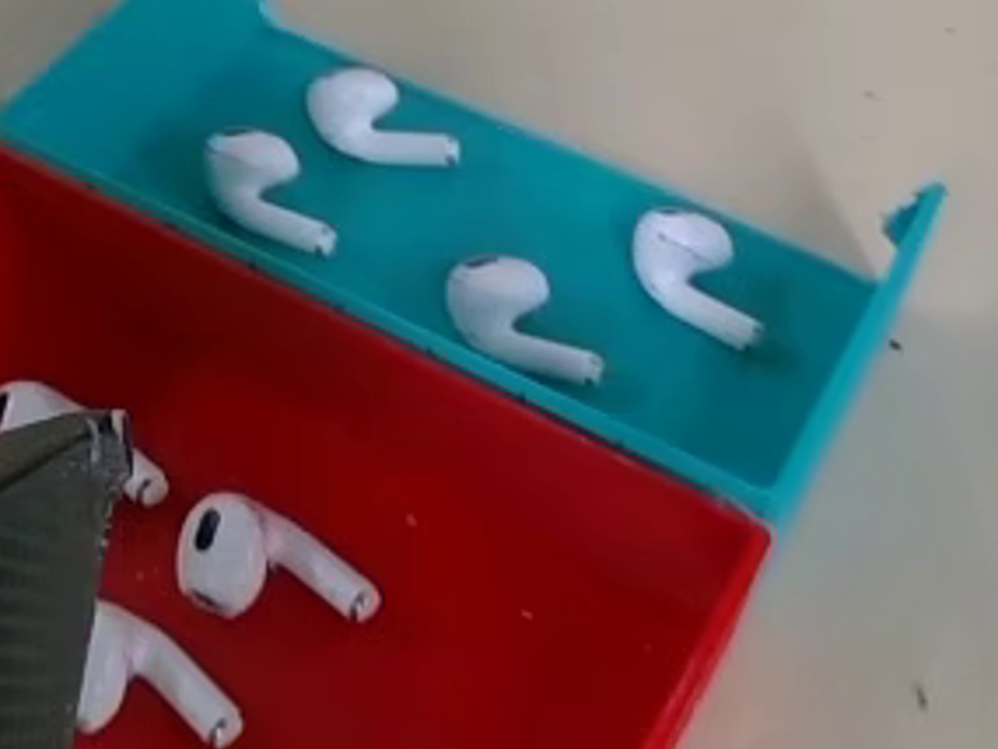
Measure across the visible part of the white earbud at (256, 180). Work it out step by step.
Physical span ≈ 2.5 cm
Opposite edges: (230, 130), (290, 245)
Apparent span = √((290 - 230)² + (245 - 130)²) = 130 px
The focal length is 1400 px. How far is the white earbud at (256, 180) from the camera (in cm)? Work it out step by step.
Depth = focal length · physical span / apparent span = 1400 · 2.5 / 130 = 26.9 cm
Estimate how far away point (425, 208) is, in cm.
27.2
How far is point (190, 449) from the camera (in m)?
0.238
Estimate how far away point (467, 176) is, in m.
0.278
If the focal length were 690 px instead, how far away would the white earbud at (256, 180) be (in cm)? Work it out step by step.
Depth = focal length · physical span / apparent span = 690 · 2.5 / 130 = 13.3 cm
